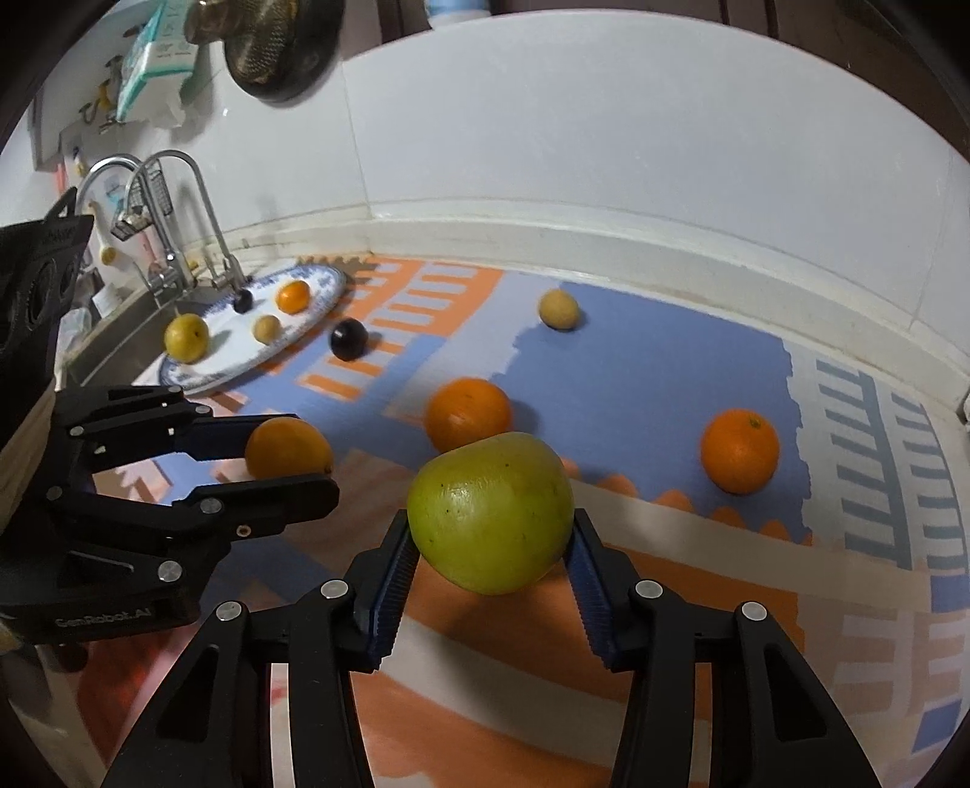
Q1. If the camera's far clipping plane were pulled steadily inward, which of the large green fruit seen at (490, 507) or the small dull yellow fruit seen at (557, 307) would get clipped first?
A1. the small dull yellow fruit

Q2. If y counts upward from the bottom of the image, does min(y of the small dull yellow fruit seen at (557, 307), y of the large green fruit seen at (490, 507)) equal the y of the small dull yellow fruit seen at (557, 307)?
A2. no

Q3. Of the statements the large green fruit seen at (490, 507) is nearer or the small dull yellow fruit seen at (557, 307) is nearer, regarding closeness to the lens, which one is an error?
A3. the small dull yellow fruit is nearer

